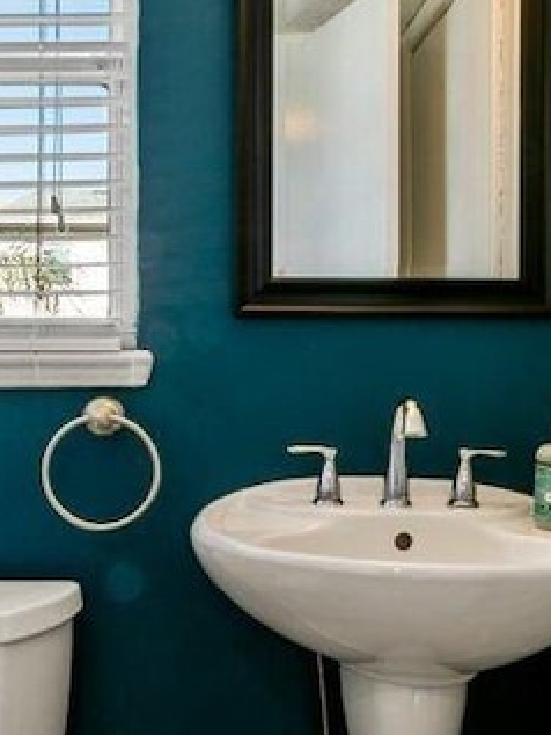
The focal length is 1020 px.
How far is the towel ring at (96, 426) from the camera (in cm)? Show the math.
Edges: (100, 396), (100, 535)
Actual size ≈ 21.5 cm
Size in pixels = 535 − 396 = 139 px
Distance = focal length × actual size / size in pixels = 1020 × 21.5 / 139 = 157.8 cm
